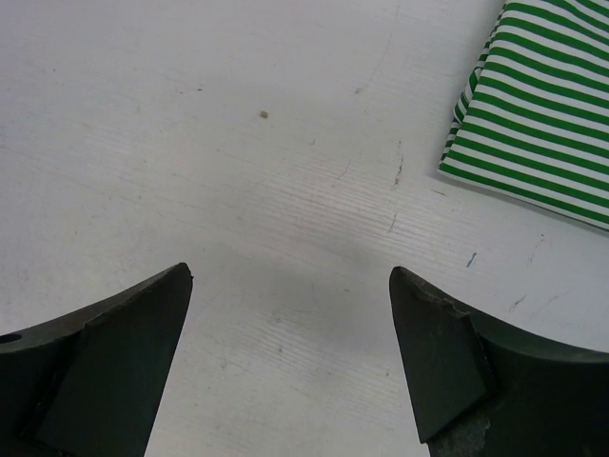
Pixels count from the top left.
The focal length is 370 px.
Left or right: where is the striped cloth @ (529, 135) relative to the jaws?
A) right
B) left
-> A
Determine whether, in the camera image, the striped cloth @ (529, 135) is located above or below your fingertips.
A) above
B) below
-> A
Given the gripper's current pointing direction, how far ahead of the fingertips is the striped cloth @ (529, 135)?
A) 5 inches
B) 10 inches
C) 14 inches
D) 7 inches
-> A
